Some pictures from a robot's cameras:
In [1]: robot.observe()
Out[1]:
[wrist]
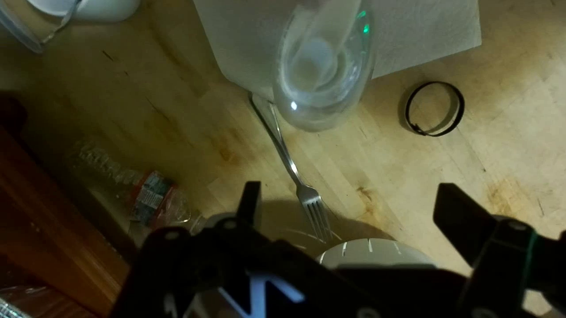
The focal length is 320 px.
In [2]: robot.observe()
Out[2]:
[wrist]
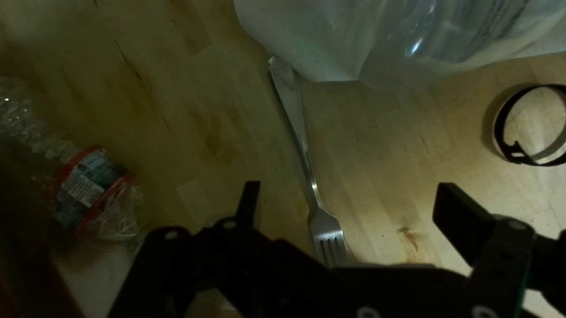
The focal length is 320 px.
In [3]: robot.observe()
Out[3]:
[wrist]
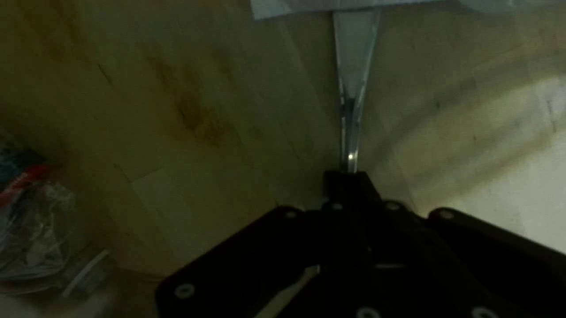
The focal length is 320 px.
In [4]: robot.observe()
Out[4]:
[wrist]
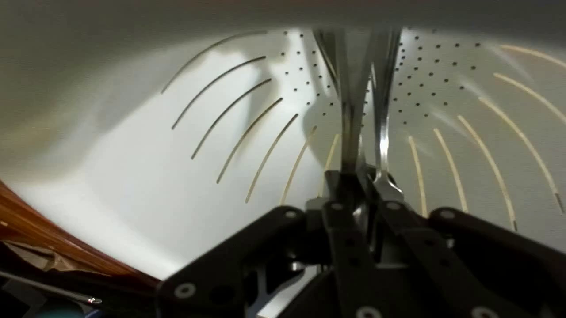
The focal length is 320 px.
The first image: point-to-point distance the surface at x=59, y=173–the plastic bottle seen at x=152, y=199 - 175 mm
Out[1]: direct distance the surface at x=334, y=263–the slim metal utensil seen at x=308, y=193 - 110 mm
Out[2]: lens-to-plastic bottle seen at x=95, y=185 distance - 258 mm
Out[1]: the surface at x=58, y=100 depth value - 438 mm
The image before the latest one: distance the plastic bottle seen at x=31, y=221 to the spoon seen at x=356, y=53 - 172 mm
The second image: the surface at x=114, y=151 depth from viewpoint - 301 mm
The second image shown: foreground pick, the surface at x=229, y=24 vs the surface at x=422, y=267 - The surface at x=422, y=267
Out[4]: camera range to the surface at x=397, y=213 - 123 mm
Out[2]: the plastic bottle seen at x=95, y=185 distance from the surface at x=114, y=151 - 52 mm
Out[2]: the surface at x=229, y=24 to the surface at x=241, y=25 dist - 29 mm
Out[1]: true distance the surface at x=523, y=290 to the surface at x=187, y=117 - 394 mm
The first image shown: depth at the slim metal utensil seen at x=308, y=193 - 420 mm
